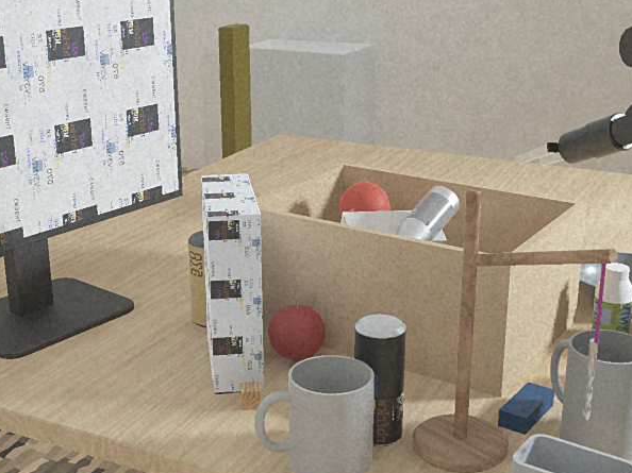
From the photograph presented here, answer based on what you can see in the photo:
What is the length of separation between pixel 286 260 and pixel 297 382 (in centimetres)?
27.9

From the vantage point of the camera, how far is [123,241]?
1650 mm

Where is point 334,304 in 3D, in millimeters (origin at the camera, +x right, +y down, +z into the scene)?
(24, 86, 1236)

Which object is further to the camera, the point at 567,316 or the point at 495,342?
the point at 567,316

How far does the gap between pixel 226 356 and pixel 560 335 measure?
0.459m

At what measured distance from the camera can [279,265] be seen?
1268 mm

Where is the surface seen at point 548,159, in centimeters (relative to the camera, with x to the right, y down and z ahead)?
(43.1, -14.2, 181.1)

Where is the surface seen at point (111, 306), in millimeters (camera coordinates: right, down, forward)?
(-286, 98, 1365)

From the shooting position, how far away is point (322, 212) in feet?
4.740

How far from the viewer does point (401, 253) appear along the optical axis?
1.160 metres

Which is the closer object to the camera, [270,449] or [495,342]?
[270,449]

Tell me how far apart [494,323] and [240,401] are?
302mm

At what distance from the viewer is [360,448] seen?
0.974 meters

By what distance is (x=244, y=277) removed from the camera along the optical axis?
1103 millimetres

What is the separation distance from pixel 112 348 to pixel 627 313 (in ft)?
2.185

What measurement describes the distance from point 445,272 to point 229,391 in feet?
0.947

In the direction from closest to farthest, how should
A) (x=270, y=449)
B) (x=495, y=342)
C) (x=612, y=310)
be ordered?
(x=270, y=449) → (x=495, y=342) → (x=612, y=310)

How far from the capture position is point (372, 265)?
1187 millimetres

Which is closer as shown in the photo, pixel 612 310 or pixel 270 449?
pixel 270 449

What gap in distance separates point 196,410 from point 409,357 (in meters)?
0.269

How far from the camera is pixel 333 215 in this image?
1.473 metres

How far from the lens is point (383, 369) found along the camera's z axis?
1.003 m

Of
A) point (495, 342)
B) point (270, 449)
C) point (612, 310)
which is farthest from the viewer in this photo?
point (612, 310)
